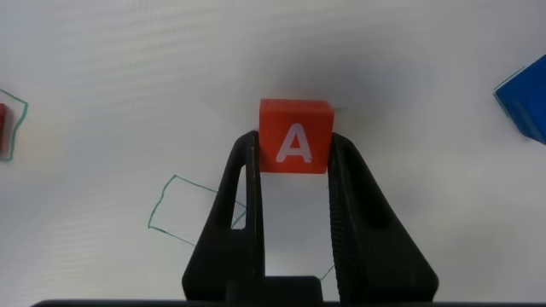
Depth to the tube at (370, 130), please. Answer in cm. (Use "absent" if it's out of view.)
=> absent
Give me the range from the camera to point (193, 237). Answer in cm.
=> 15
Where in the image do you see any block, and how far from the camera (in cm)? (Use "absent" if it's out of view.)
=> (295, 136), 11 centimetres
